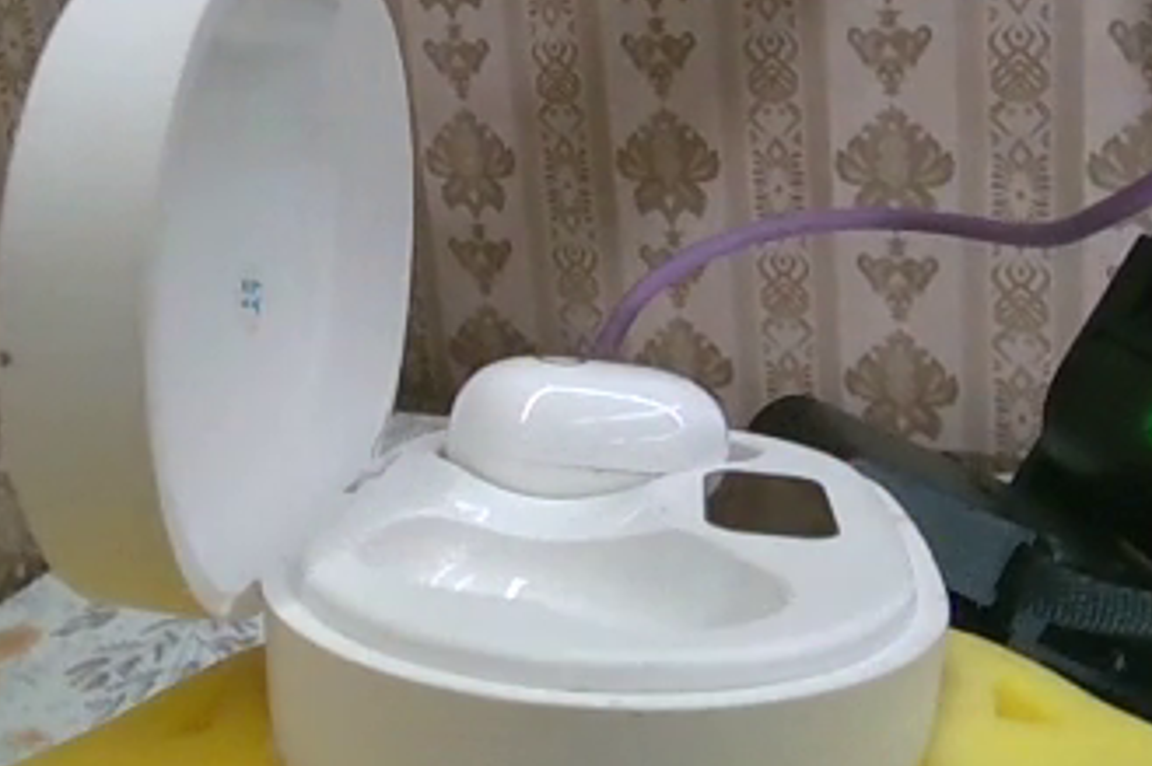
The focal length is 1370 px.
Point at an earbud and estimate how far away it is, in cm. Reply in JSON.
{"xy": [537, 428], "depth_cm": 9.3}
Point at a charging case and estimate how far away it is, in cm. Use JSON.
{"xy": [593, 732], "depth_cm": 7.0}
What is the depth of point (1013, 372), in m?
0.789
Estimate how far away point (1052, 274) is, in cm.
76.4
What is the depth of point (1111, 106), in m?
0.726
